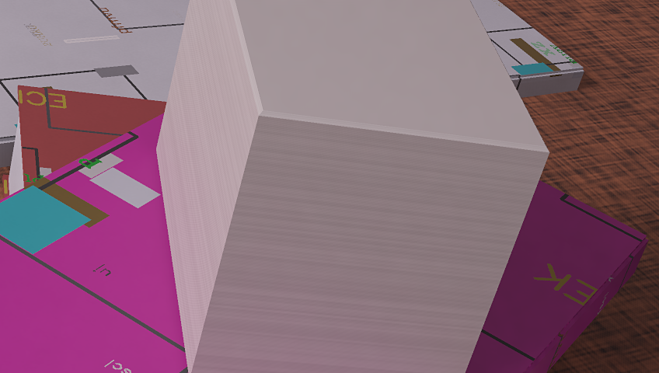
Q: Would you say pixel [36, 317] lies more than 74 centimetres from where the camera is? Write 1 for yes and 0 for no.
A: 0
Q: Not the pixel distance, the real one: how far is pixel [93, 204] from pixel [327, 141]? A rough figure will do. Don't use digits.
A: nine centimetres
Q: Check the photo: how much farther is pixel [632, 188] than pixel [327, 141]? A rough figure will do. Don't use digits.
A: twenty-four centimetres
